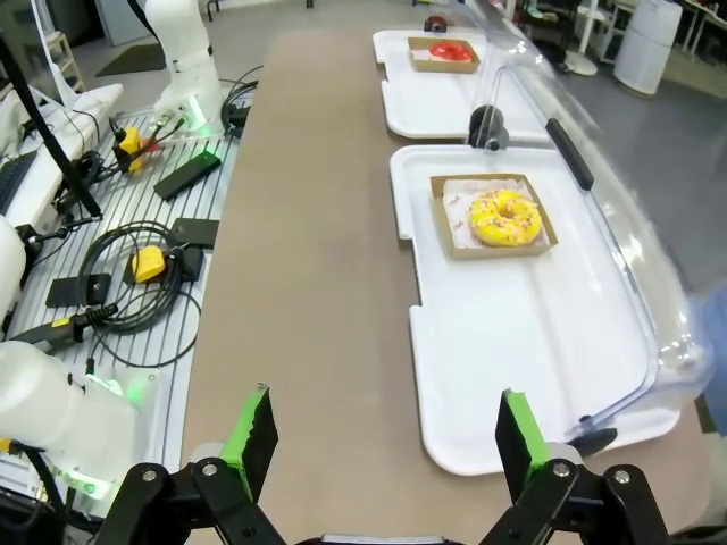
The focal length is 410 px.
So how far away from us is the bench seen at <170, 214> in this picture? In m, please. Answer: It's about 0.757 m away.
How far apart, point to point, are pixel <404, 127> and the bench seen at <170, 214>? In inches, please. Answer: 19.2 in or so.
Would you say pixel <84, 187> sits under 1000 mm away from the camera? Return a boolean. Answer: true
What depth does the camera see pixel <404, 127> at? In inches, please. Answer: Close to 24.8 in.
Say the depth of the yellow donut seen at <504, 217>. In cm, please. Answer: Roughly 51.8 cm.
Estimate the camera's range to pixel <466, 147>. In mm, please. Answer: 596 mm or so.
